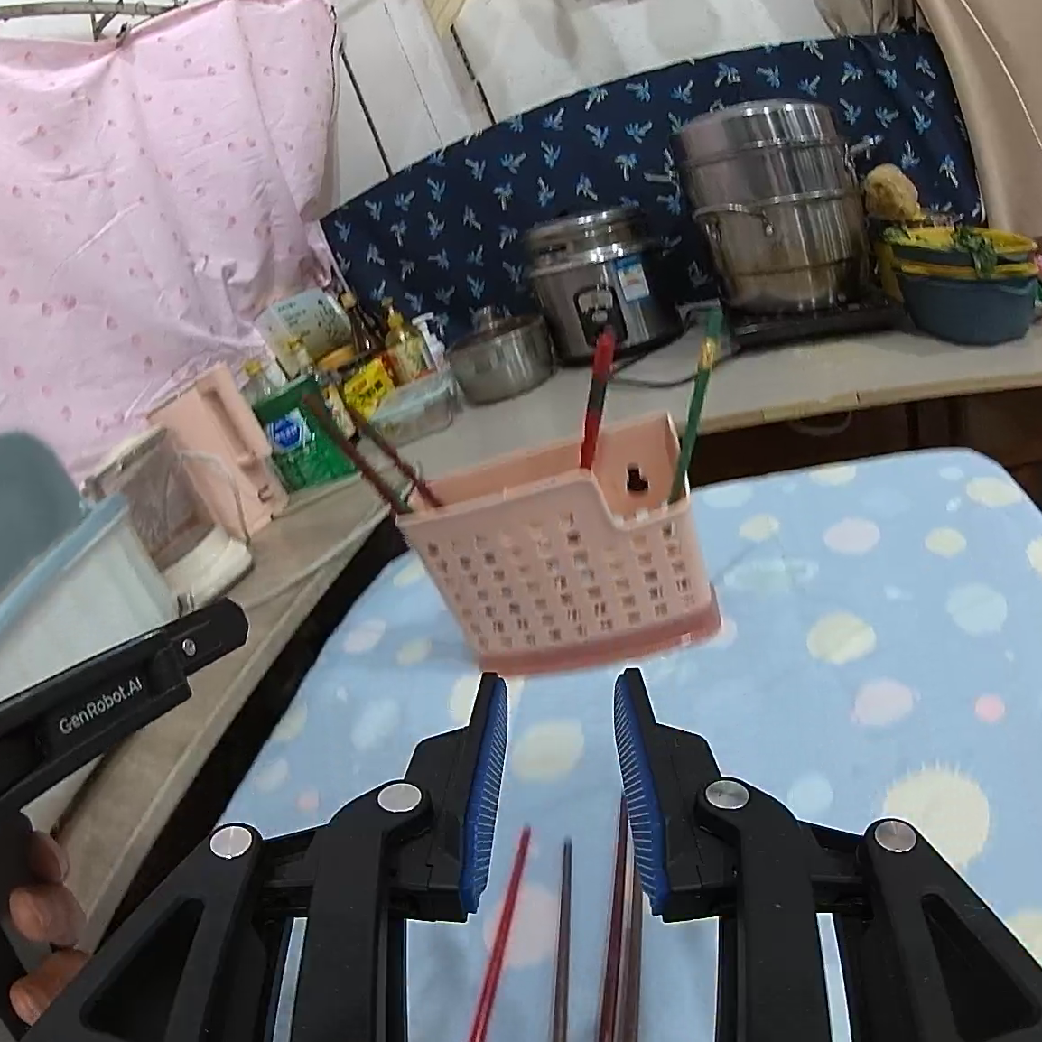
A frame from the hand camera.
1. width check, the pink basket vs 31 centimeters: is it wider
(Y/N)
N
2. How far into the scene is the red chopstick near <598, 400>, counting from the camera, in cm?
Roughly 29.7 centimeters from the viewpoint.
